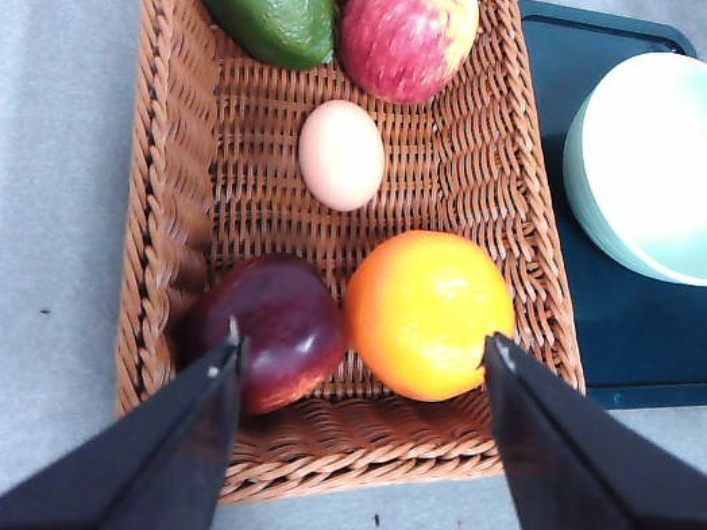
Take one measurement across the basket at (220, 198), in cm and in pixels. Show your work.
Physical span: about 20.0 cm
Opposite edges: (134, 148), (537, 126)
Apparent span = sqrt((537 - 134)^2 + (148 - 126)^2) = 404 px
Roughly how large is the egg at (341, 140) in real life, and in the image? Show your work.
Physical span: about 5.6 cm
Opposite edges: (341, 100), (341, 209)
Apparent span = 209 - 100 = 109 px
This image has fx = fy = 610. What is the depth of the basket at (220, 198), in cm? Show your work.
Distance from the camera = focal length * physical span / apparent span = 610 * 20.0 / 404 = 30.2 cm
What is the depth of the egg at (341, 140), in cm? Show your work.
Distance from the camera = focal length * physical span / apparent span = 610 * 5.6 / 109 = 31.3 cm
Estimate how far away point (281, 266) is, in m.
0.252
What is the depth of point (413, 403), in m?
0.299
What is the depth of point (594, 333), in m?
0.366
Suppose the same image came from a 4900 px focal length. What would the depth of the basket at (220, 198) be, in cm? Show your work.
Distance from the camera = focal length * physical span / apparent span = 4900 * 20.0 / 404 = 242.6 cm
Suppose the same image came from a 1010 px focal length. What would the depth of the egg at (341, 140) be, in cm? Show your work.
Distance from the camera = focal length * physical span / apparent span = 1010 * 5.6 / 109 = 51.9 cm
